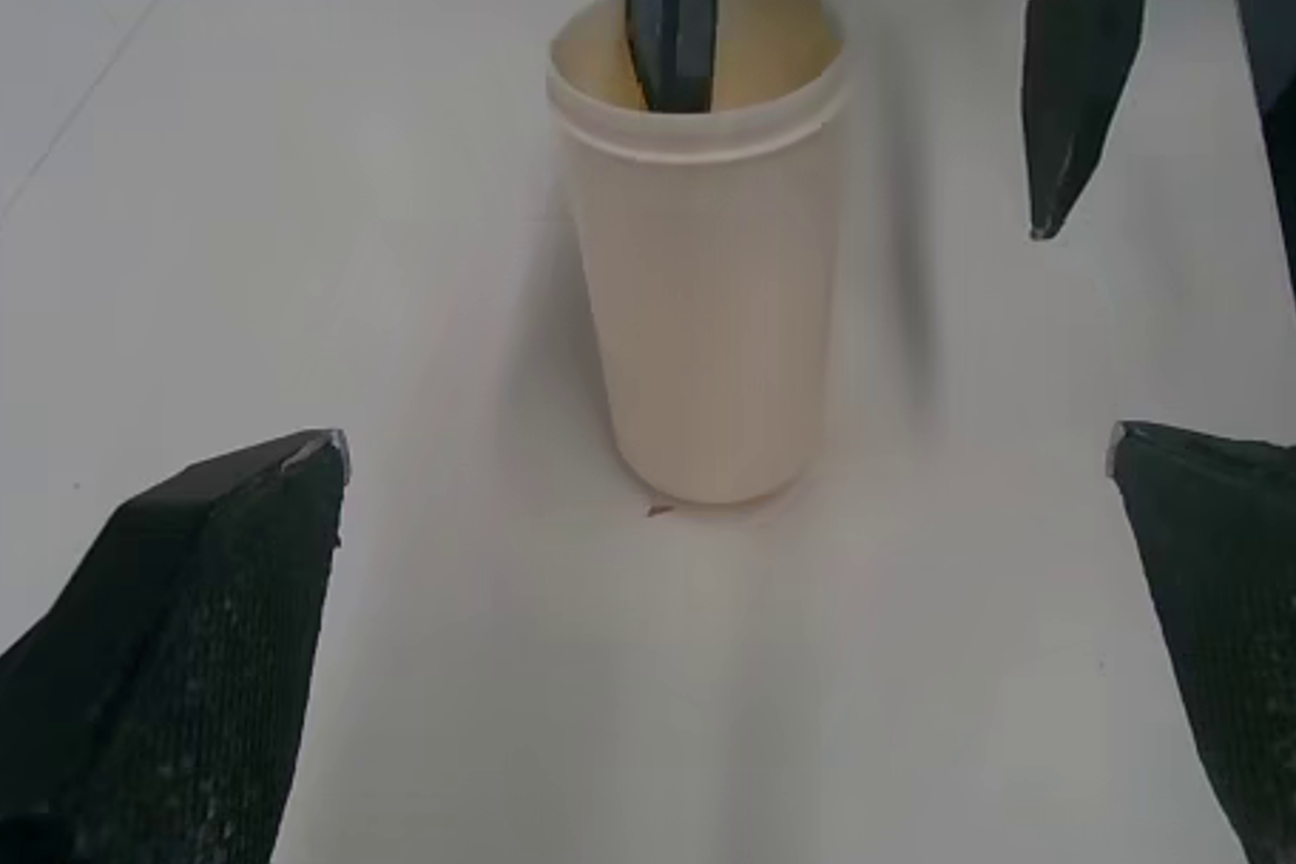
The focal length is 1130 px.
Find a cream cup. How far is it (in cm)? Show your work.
Location: (697, 257)
Opposite edges: (581, 255), (838, 233)
Size in pixels = sqrt((838 - 581)^2 + (255 - 233)^2) = 258 px
True size: about 5.2 cm
Depth = focal length * true size / size in pixels = 1130 * 5.2 / 258 = 22.8 cm
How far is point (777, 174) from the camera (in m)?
0.204
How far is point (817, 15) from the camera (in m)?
0.218
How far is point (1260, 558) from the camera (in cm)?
7.8
